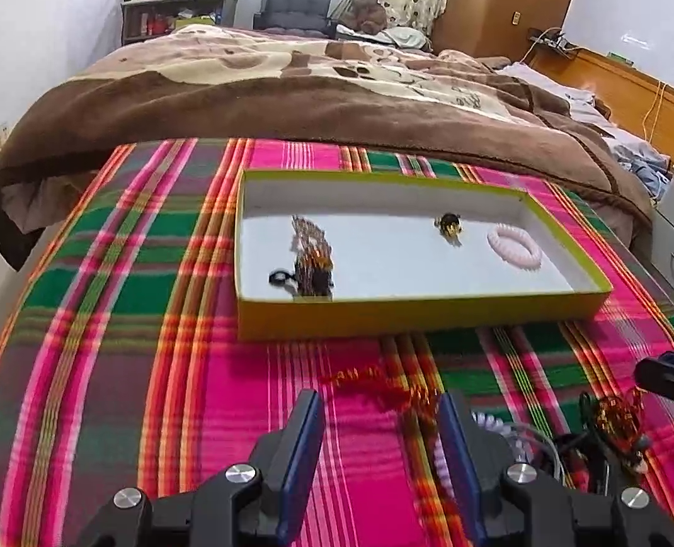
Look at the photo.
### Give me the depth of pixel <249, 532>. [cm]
6.3 cm

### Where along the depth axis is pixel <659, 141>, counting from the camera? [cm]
111.6 cm

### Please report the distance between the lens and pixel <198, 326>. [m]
0.214 m

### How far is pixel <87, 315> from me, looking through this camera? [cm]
20.4 cm

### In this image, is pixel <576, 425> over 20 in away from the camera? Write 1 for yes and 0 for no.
0

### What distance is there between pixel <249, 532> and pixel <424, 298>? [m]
0.164 m

